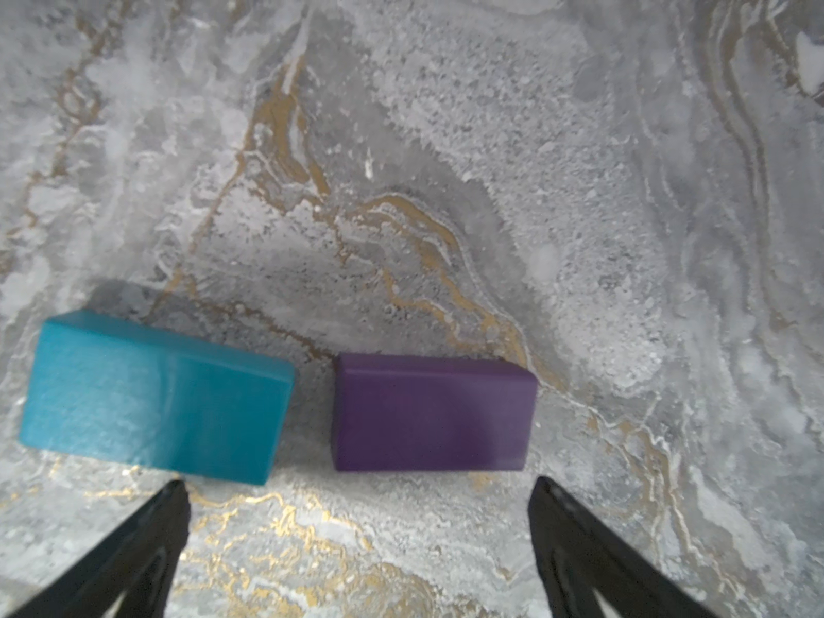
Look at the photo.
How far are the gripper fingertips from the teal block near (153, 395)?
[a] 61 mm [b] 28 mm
a

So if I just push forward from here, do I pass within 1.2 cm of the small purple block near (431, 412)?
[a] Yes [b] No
b

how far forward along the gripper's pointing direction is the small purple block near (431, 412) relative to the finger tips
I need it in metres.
0.016 m

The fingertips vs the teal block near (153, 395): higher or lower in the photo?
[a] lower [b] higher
a

